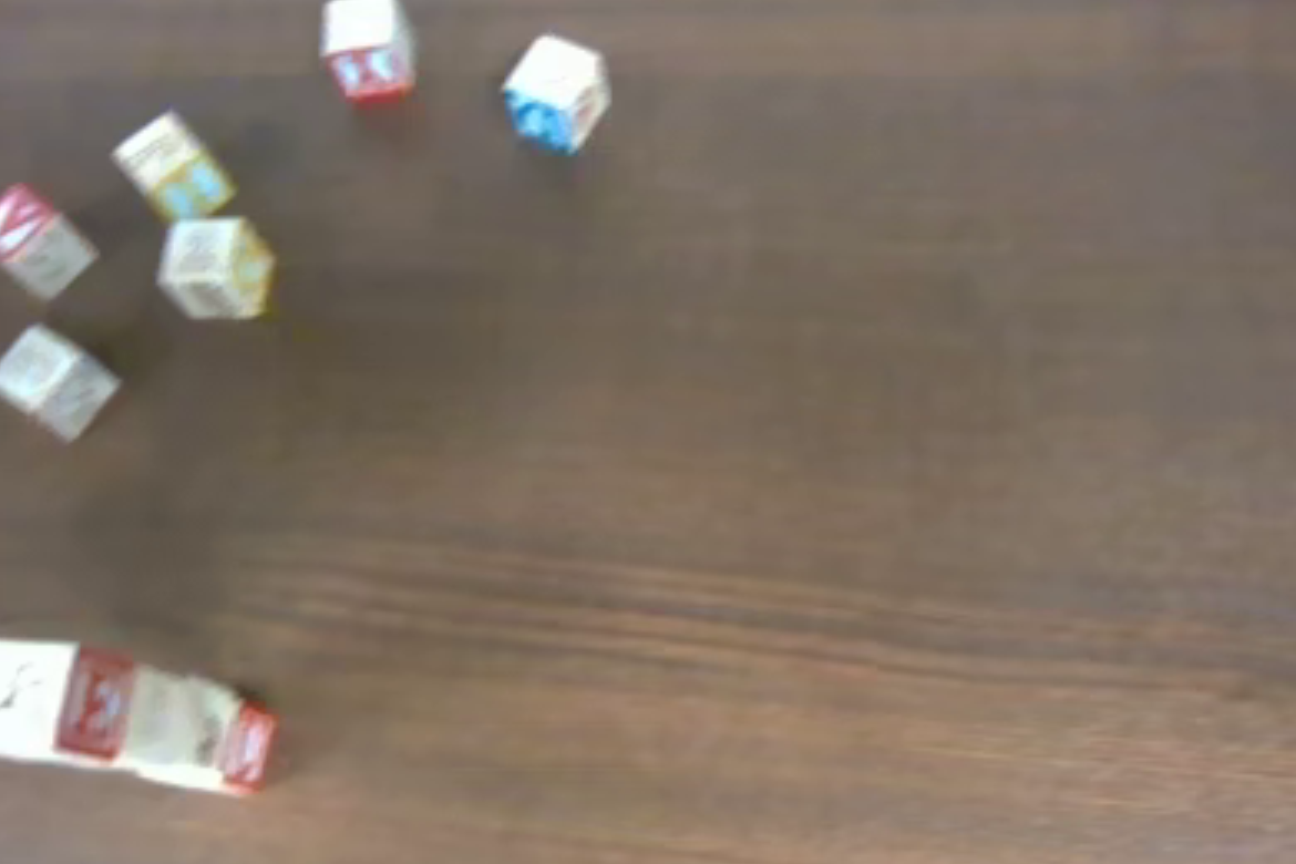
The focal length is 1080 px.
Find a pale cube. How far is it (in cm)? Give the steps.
Location: (217, 257)
Opposite edges: (161, 269), (270, 269)
Apparent size = 270 − 161 = 109 px
Actual size ≈ 4.3 cm
Distance from the camera = focal length × actual size / apparent size = 1080 × 4.3 / 109 = 42.6 cm
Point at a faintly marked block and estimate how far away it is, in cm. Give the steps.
Location: (48, 380)
Opposite edges: (28, 415), (78, 348)
Apparent size = √((78 − 28)² + (415 − 348)²) = 84 px
Actual size ≈ 3.3 cm
Distance from the camera = focal length × actual size / apparent size = 1080 × 3.3 / 84 = 42.4 cm
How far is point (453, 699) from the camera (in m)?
0.405
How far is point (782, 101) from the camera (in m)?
0.478
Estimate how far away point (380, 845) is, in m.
0.390
